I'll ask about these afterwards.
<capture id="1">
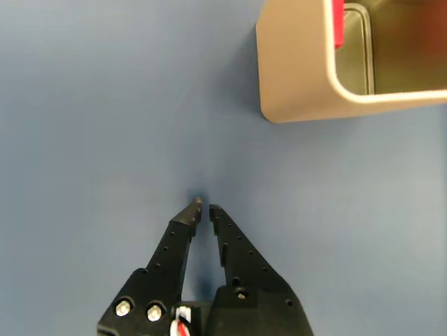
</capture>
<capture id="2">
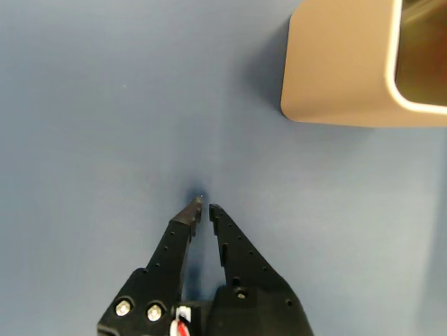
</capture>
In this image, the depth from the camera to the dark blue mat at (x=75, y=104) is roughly 14 centimetres.
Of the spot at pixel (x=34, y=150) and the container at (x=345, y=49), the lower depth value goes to the container at (x=345, y=49).
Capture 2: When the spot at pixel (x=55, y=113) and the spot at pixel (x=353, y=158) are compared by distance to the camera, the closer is the spot at pixel (x=55, y=113).
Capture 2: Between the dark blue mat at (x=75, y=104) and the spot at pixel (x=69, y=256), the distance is 11 centimetres.
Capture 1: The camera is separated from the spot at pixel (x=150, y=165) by 17 centimetres.
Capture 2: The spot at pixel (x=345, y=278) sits 18 centimetres from the camera.
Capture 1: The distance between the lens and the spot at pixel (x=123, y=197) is 16 centimetres.
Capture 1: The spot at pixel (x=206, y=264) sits 18 centimetres from the camera.
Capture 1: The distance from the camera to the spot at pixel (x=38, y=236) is 16 centimetres.
